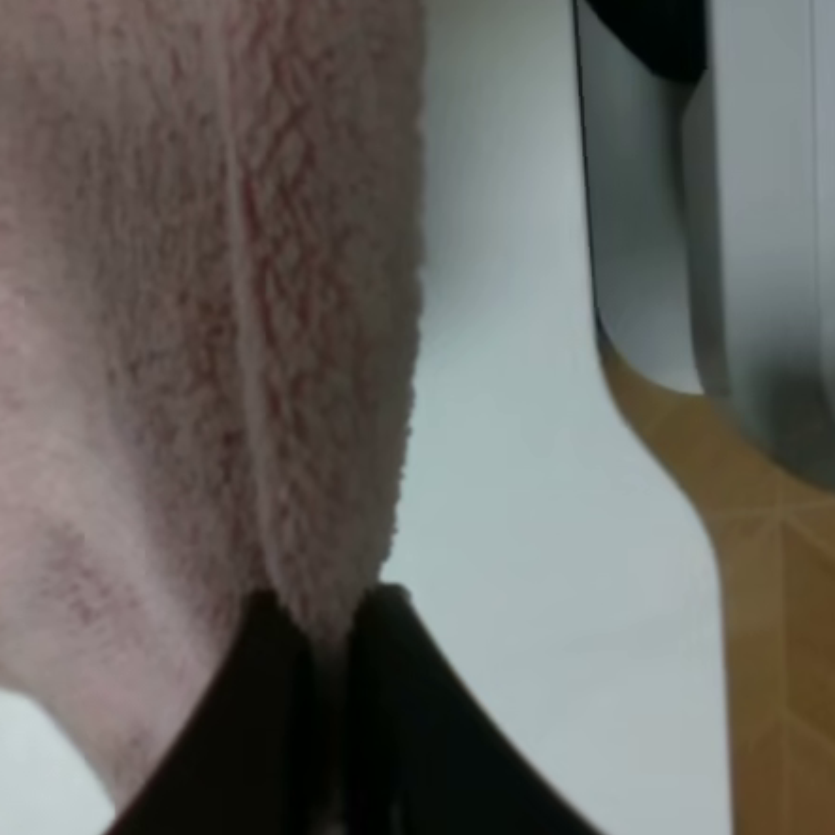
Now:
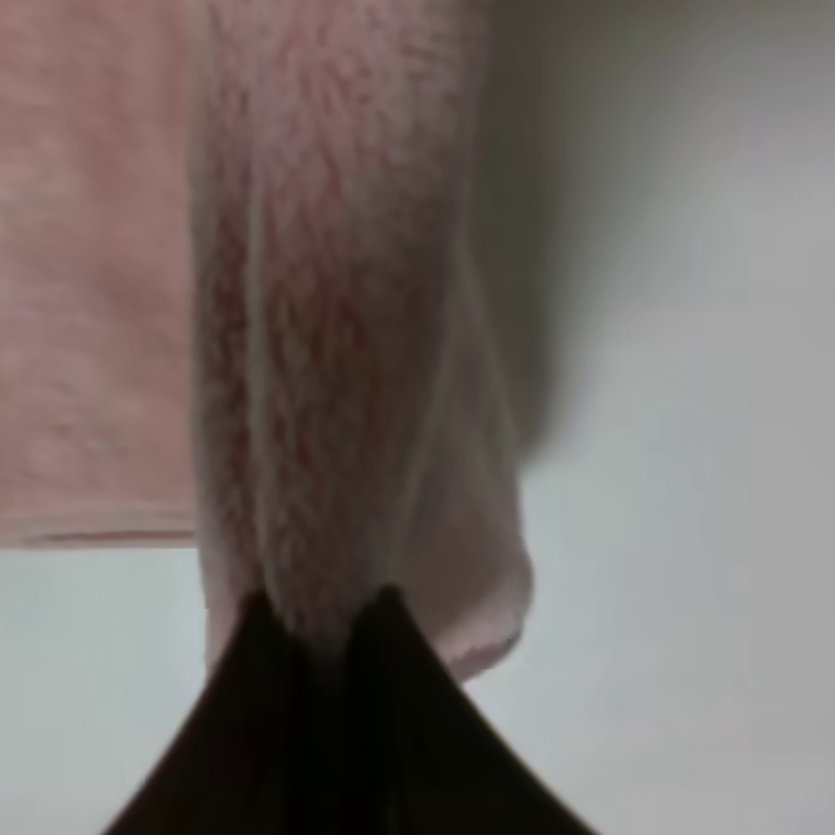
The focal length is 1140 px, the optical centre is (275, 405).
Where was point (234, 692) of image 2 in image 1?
on the gripper
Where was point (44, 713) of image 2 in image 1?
out of view
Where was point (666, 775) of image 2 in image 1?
hidden
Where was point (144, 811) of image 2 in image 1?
on the gripper
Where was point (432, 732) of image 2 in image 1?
on the gripper
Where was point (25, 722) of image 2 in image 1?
out of view
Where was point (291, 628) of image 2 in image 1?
on the gripper
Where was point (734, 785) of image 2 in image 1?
hidden
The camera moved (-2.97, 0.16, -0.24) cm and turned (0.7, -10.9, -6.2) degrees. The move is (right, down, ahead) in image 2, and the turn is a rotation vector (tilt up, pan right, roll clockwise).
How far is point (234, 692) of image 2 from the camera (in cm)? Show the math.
Match in image 1: it moves with the camera, so can't triangulate
Depth ≈ 10.0 cm
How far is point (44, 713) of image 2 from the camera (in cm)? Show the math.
Match in image 1: out of view, so can't triangulate
Depth ≈ 29.6 cm
